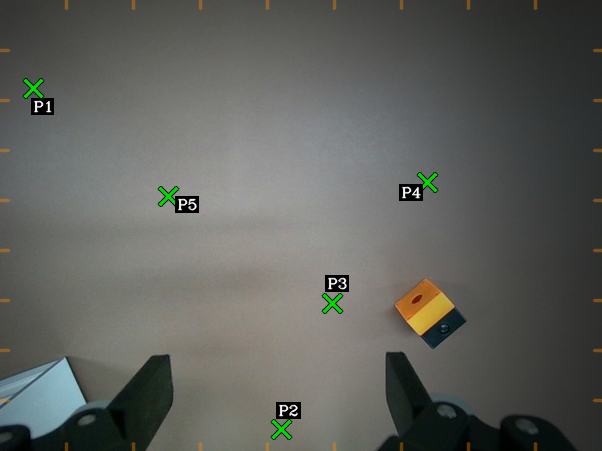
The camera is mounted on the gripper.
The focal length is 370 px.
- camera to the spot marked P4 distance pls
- Measured from the camera, the spot marked P4 is 59.4 centimeters away.
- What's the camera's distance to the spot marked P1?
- The range from the camera to the spot marked P1 is 56.8 centimeters.
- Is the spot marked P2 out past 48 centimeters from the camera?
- Yes.
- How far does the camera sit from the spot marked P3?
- In this image, the depth of the spot marked P3 is roughly 62.7 centimeters.
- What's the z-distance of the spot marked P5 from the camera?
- Measured from the camera, the spot marked P5 is 59.7 centimeters away.
